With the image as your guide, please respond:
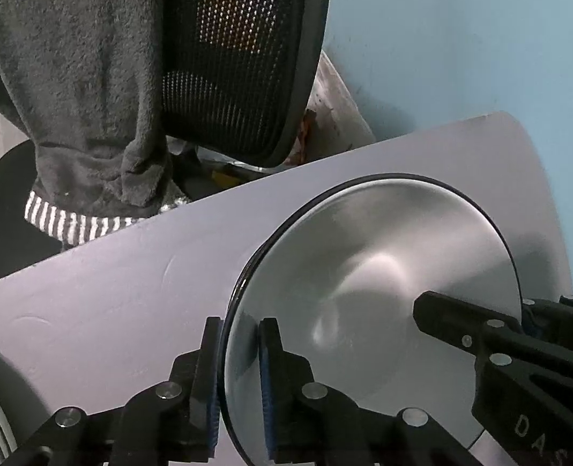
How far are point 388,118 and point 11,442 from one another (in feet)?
1.87

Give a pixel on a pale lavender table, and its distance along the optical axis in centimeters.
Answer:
(114, 299), 17.0 centimeters

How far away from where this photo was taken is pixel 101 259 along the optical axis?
0.17m

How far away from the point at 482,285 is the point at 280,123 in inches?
6.26

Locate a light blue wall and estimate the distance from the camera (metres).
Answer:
(457,15), 0.264 metres

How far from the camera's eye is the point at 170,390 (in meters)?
0.07

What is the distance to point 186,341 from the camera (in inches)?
6.84

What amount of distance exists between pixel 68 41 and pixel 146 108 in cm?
9.9

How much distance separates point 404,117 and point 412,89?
0.05m

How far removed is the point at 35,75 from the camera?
22.3 centimetres

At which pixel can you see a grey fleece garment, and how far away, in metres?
[55, 42], 0.192 metres

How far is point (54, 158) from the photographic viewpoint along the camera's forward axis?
343 millimetres

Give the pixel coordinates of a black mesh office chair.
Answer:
(243,15)

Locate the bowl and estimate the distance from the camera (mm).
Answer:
(377,288), 137 mm

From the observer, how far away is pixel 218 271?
18.4cm

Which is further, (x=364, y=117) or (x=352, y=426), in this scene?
(x=364, y=117)

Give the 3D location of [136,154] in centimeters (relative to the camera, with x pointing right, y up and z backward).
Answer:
(-16.1, 8.8, -32.5)

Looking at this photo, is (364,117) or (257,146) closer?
(257,146)

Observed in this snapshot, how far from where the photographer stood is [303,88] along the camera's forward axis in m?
0.18

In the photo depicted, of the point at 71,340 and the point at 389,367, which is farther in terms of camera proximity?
the point at 71,340

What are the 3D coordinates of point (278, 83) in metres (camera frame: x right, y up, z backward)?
(-0.003, 0.093, -0.191)

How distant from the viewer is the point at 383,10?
361 mm
